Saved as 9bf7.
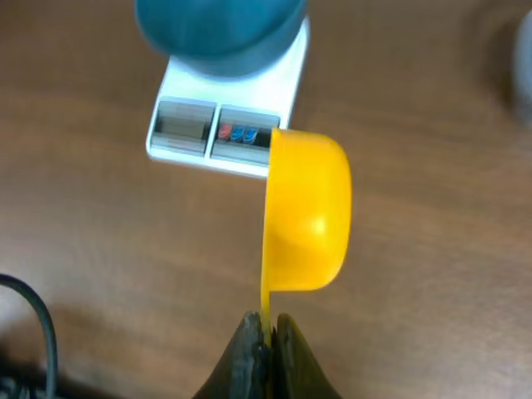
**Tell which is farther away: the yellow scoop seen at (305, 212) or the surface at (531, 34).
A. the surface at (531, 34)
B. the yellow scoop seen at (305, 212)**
A

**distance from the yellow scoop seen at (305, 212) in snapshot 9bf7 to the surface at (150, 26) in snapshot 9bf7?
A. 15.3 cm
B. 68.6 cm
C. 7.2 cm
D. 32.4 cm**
D

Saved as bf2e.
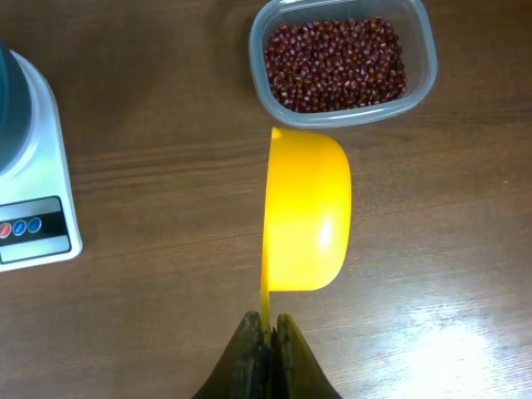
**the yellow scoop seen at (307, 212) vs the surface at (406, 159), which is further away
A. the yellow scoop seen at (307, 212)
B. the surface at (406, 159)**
B

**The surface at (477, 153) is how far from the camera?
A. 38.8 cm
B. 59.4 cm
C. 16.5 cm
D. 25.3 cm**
A

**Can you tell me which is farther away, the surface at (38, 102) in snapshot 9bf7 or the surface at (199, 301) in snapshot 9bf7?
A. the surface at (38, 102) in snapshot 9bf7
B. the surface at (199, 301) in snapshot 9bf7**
A

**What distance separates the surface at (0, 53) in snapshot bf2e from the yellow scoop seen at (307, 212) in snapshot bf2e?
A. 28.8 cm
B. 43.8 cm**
A

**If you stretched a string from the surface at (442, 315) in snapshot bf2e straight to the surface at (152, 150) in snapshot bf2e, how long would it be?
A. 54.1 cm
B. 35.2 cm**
B

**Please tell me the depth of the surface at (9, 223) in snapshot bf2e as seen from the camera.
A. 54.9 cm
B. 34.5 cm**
B

